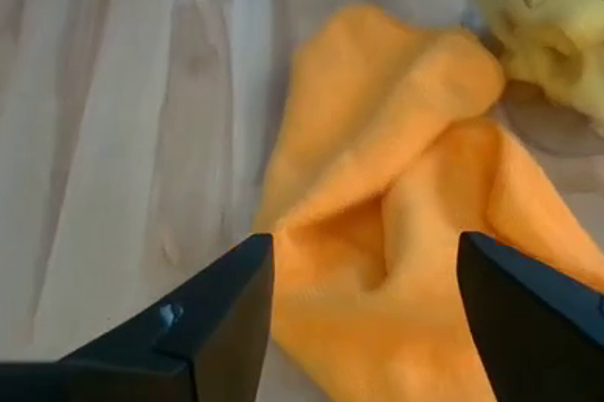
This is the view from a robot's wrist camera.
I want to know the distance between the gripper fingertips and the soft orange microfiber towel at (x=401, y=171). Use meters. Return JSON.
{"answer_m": 0.147}
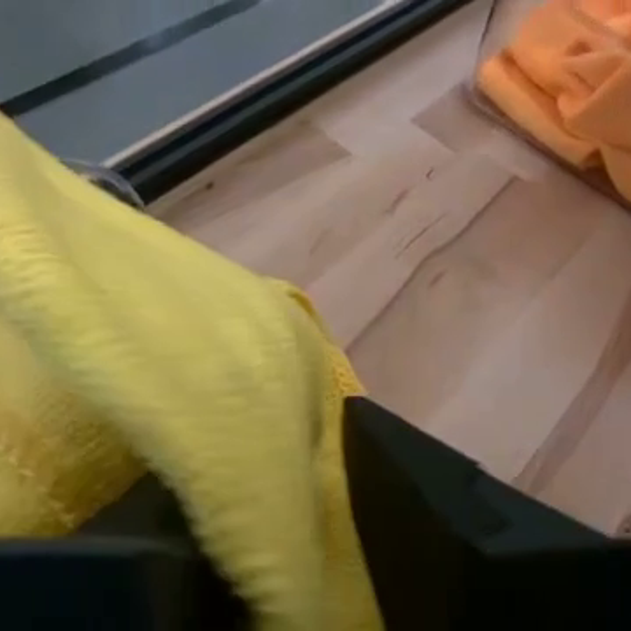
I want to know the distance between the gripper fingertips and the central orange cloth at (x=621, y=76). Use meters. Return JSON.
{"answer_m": 0.305}
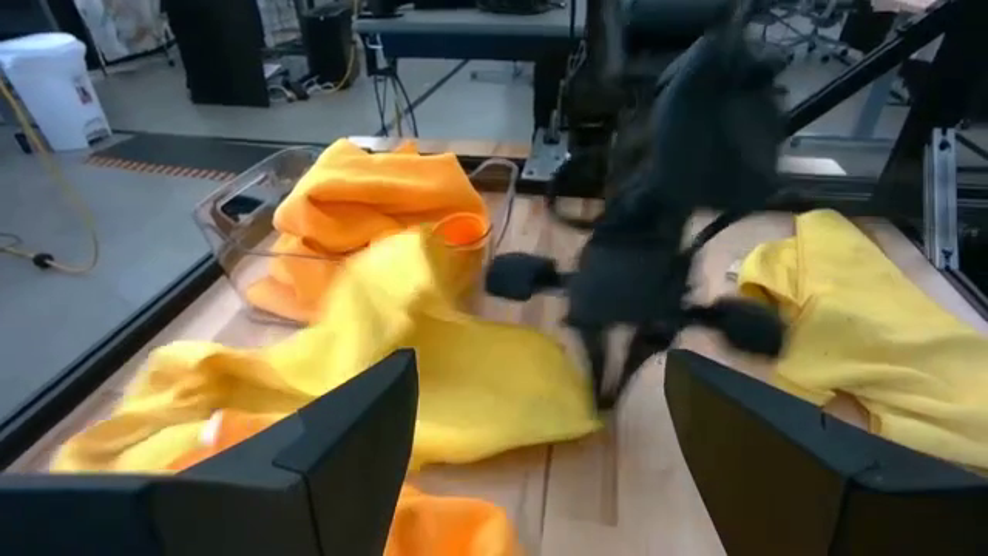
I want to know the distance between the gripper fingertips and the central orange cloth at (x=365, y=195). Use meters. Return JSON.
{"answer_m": 0.324}
